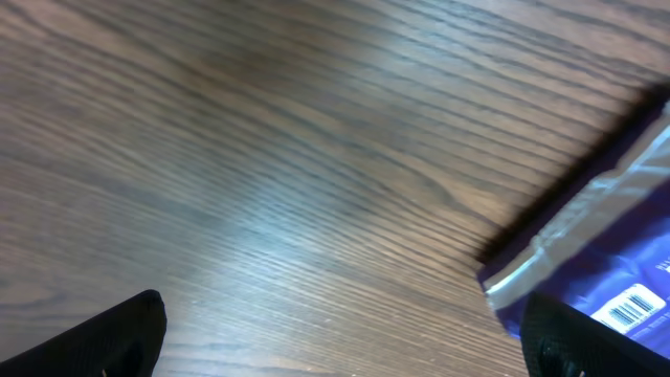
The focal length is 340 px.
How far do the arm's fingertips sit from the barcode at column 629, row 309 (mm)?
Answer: 130
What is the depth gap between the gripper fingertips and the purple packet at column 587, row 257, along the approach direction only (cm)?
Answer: 4.5
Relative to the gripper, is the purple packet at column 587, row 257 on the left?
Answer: No.
